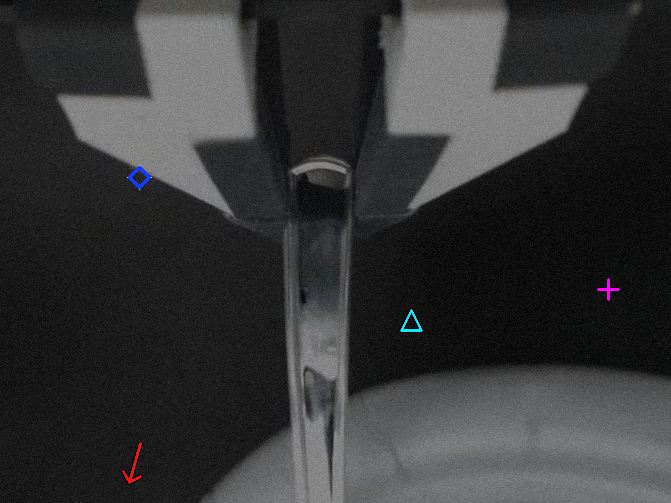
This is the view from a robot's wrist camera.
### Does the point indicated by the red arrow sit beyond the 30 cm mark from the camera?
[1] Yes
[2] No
2

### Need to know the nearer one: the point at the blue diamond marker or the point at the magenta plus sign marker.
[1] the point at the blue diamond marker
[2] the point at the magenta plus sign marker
2

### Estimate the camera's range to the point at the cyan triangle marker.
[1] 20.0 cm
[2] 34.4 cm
1

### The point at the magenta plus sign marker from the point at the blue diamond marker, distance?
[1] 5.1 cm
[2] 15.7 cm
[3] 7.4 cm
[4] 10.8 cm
2

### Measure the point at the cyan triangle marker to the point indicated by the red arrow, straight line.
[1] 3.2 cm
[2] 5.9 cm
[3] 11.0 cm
3

